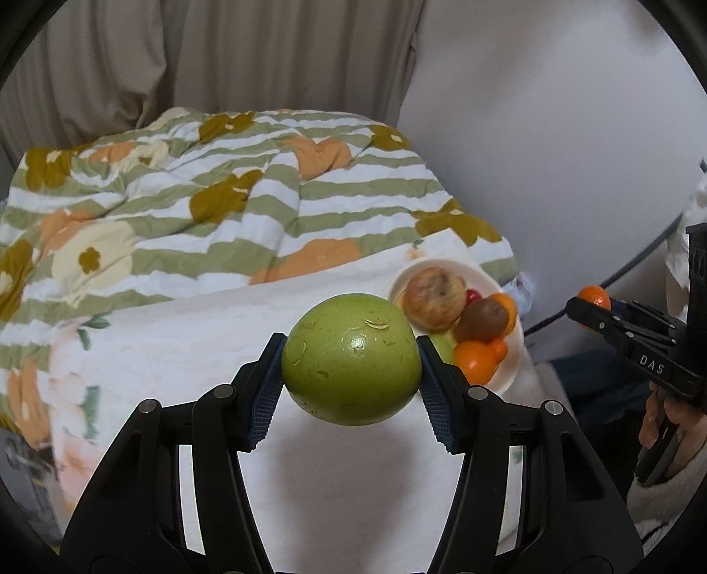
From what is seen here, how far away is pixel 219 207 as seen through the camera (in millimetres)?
585

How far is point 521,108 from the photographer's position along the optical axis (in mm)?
618

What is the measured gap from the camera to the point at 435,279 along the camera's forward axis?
0.29 m

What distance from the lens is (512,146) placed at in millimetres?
703

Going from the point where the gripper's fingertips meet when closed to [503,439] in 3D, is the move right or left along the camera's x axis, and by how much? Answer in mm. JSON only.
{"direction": "right", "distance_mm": 40}

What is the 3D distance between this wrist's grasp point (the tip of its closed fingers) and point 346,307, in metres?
0.04

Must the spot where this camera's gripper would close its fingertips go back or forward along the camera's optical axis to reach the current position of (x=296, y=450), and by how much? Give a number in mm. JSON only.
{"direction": "forward", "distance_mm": 86}

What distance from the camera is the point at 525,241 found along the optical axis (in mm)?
755

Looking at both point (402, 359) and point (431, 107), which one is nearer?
point (402, 359)

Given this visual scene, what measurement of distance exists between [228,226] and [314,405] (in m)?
0.51

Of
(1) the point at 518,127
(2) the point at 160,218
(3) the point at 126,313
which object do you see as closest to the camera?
(3) the point at 126,313

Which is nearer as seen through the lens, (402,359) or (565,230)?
(402,359)

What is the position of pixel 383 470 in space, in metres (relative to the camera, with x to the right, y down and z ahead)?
(0.031, 0.200, 0.217)

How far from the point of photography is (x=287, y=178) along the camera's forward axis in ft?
2.20

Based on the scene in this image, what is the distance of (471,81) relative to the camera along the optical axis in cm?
75.2

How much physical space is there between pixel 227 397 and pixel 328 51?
1.36m

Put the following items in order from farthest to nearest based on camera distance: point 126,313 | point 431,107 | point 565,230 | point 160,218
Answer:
1. point 431,107
2. point 565,230
3. point 160,218
4. point 126,313

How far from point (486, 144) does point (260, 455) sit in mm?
1025

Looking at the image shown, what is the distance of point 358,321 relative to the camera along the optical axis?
3.68 inches

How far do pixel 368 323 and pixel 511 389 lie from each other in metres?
0.32

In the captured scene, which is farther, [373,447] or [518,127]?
[518,127]

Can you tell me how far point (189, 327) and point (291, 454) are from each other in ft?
0.58

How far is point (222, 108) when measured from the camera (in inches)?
40.08

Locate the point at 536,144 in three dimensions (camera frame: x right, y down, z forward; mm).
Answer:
(559, -382, 619)

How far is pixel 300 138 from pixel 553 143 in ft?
2.60

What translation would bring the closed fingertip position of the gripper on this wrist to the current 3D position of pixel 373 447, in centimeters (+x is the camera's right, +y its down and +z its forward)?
(2.2, 14.3, 10.0)

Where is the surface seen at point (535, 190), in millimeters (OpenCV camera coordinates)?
(566, -247, 674)
